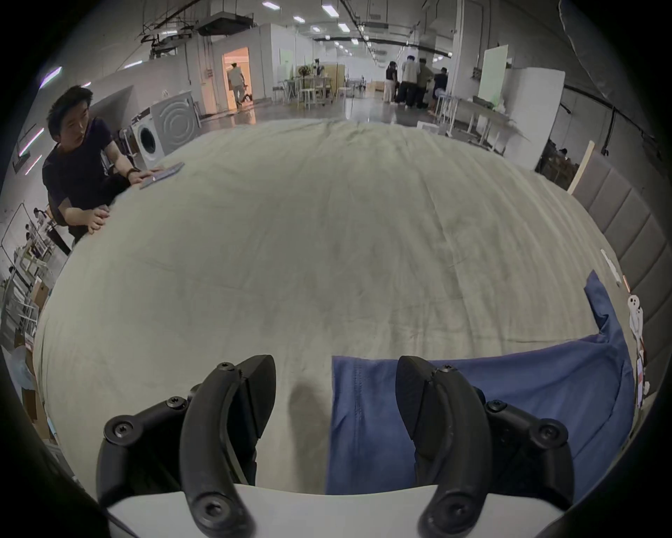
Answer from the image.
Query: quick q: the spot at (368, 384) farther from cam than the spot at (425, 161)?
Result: nope
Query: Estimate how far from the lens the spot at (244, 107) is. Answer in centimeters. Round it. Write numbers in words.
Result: four hundred twenty-six centimetres
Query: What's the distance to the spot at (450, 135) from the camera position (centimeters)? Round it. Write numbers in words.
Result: two hundred thirty-one centimetres
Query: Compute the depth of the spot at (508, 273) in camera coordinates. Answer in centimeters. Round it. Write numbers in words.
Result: eighteen centimetres
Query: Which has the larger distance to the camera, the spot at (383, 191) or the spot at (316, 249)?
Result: the spot at (383, 191)
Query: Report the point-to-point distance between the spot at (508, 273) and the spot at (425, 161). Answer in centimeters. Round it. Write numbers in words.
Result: twenty-nine centimetres
